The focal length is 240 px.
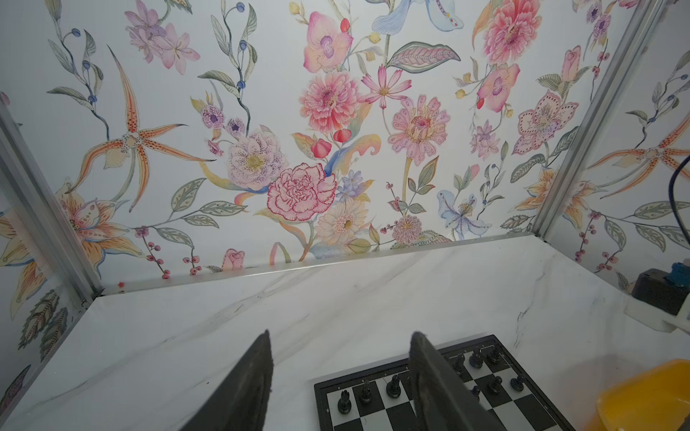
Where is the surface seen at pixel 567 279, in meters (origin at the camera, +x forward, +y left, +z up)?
(0.580, -0.542, -0.157)

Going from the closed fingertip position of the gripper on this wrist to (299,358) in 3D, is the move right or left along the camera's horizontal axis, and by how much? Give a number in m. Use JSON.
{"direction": "left", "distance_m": 0.067}

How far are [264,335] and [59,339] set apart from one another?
0.633m

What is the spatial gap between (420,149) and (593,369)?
48.3 cm

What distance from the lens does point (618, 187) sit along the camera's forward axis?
61.1 cm

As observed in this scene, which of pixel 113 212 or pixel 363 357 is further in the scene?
pixel 113 212

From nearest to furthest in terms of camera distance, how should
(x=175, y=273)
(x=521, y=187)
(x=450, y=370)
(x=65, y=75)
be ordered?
1. (x=450, y=370)
2. (x=65, y=75)
3. (x=175, y=273)
4. (x=521, y=187)

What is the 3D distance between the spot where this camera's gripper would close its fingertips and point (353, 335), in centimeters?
37.3

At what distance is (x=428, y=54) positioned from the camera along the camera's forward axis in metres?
0.491

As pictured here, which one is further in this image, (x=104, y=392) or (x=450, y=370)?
(x=104, y=392)

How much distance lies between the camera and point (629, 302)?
1.731 ft

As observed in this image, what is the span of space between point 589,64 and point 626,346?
0.580m

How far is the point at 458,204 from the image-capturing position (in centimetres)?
69.1

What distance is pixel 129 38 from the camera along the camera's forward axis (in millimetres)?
365

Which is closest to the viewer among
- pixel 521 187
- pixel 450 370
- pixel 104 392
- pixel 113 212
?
pixel 450 370

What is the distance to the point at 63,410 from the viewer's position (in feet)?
1.050

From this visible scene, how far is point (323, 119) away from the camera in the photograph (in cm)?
49.6

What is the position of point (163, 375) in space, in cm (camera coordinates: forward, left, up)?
(36.2, 26.6, -23.2)

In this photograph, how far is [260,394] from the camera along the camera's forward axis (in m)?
0.081

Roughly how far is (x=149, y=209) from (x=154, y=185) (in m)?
0.049

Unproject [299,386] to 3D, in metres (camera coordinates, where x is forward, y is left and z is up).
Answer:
(0.358, 0.062, -0.245)

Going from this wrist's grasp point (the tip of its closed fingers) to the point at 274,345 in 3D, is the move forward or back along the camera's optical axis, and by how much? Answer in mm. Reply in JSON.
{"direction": "forward", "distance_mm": 314}

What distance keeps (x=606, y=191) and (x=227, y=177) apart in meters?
0.935

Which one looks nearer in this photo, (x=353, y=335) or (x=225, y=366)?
(x=225, y=366)

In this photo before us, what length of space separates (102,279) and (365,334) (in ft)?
1.823

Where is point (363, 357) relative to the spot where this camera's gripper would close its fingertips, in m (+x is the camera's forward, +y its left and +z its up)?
(0.304, -0.037, -0.177)

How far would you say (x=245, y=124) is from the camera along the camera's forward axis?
46.0 cm
